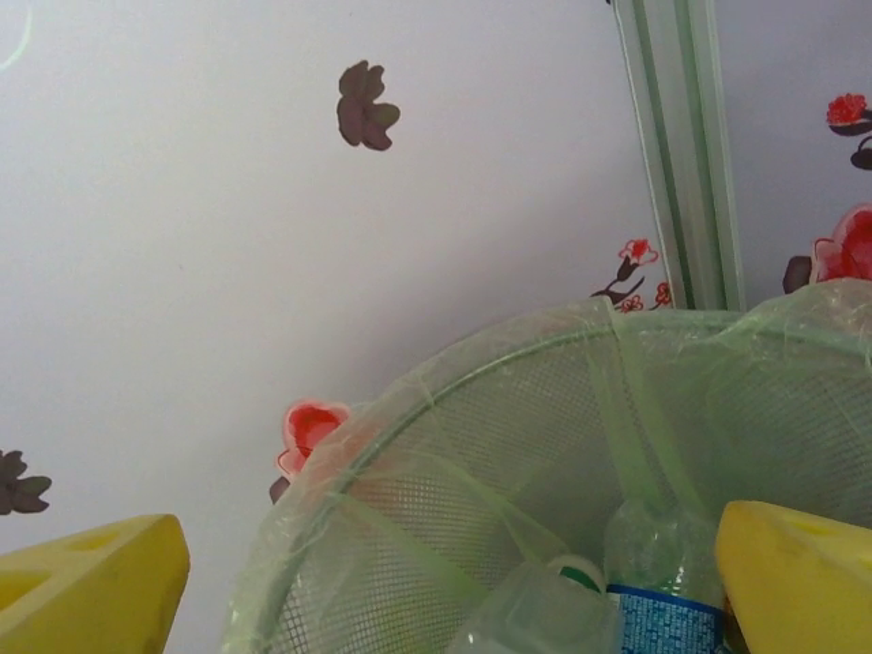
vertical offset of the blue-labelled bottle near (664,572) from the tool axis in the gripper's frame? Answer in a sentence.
In the tool frame, the vertical correction needed to align with the blue-labelled bottle near (664,572) is 164 millimeters down.
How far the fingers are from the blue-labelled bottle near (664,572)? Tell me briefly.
About 241 millimeters from the blue-labelled bottle near (664,572).
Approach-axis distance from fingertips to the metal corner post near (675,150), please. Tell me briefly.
About 264 millimeters, forward only.
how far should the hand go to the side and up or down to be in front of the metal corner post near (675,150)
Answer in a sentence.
Shift 140 millimeters to the right and 36 millimeters up.
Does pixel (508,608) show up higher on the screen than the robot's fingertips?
No.
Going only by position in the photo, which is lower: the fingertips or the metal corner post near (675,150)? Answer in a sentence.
The fingertips are lower in the photo.
